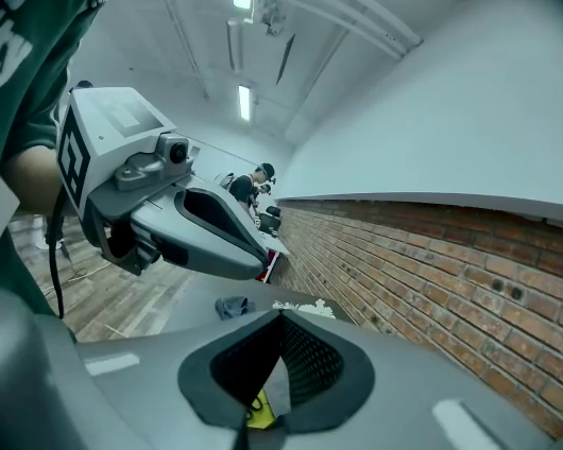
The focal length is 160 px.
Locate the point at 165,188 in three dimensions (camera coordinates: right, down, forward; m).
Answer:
(-0.094, -0.030, 0.113)

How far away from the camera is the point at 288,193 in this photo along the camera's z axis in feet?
9.572

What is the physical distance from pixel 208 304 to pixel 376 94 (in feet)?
6.094

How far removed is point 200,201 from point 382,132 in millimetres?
1195

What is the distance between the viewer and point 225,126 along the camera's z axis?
153.06 inches

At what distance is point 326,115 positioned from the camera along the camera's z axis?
2468mm

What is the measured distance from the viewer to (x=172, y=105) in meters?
3.359

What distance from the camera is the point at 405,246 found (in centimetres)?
64.3

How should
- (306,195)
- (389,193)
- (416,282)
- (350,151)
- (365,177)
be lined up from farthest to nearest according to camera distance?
(306,195)
(350,151)
(365,177)
(389,193)
(416,282)

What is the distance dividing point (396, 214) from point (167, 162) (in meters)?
0.956

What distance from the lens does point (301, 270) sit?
1.591 m

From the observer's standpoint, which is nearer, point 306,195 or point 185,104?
point 306,195

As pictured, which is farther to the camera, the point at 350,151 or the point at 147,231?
the point at 350,151

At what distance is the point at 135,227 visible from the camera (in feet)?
0.279

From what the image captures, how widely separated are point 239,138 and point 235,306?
178.00 inches

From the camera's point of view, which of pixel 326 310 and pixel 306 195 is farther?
pixel 306 195

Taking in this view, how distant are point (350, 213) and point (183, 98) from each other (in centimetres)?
517.1

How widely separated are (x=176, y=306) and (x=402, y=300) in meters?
0.848

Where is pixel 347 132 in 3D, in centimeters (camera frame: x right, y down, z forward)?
(65.2, -92.9, 141.9)

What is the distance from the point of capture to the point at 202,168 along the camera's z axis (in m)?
3.934

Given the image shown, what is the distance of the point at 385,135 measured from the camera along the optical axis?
0.848m

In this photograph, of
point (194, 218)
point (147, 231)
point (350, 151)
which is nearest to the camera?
point (147, 231)

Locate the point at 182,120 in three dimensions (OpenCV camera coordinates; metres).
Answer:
(-2.665, -2.836, 3.552)
